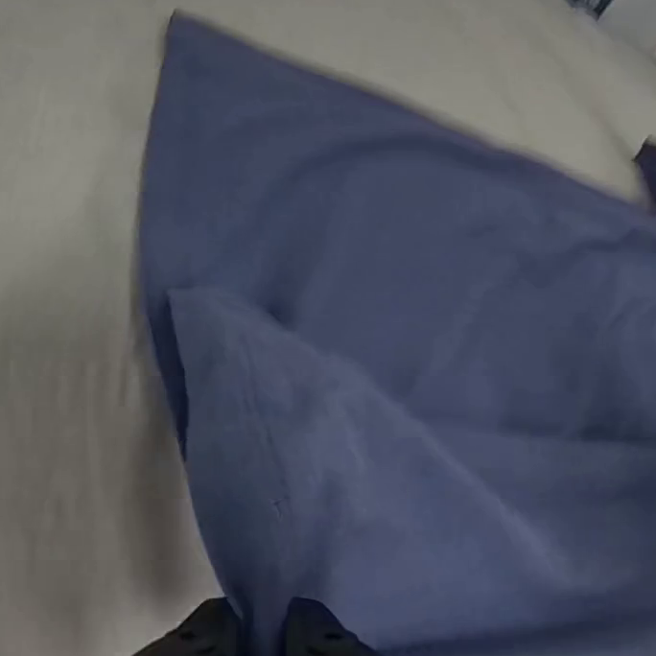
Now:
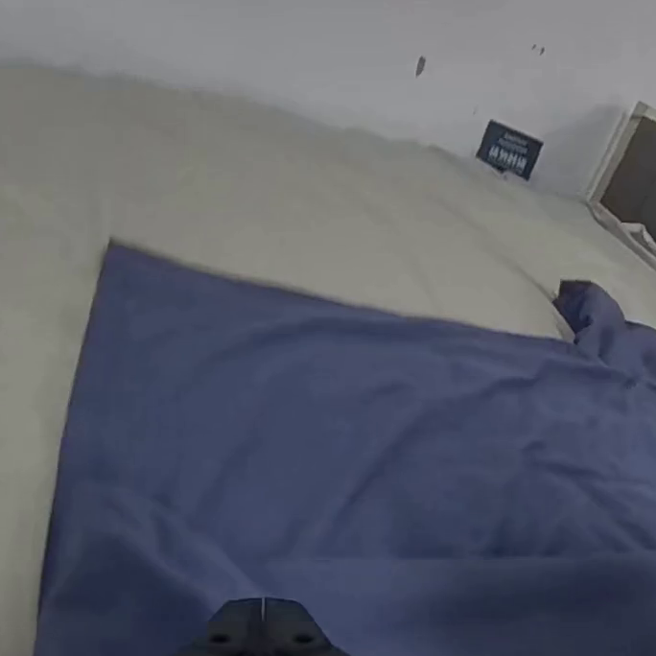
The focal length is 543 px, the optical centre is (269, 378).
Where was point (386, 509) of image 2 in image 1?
[484, 371]
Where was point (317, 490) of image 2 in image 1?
[418, 341]
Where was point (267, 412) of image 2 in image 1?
[363, 239]
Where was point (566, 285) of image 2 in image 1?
[649, 147]
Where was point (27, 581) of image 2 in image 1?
[91, 448]
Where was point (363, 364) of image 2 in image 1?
[461, 195]
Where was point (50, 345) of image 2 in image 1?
[104, 136]
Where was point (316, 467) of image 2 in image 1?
[416, 312]
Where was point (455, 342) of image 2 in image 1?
[548, 186]
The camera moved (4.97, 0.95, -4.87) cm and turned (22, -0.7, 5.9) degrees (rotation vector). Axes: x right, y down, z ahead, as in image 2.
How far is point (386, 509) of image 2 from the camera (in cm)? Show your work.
In image 1: (484, 371)
Lens distortion: too large to triangulate
Depth ≈ 28.9 cm
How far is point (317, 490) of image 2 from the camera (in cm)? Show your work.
In image 1: (418, 341)
Lens distortion: small
Corrected for the turn = (418, 341) rotated by (-22, 0.7, -5.9) degrees = (438, 539)
Disparity in x = 438 - 317 = 121 px
Pixels from centre = 438 - 269 = 169 px
Depth = (focal length · move right - pixels from centre · move ahead) / disparity = (543 · 4.97 - 169 · (-4.87)) / 121 = (2698.71 - (-823.03)) / 121 = 3521.74 / 121 = 29.1 cm
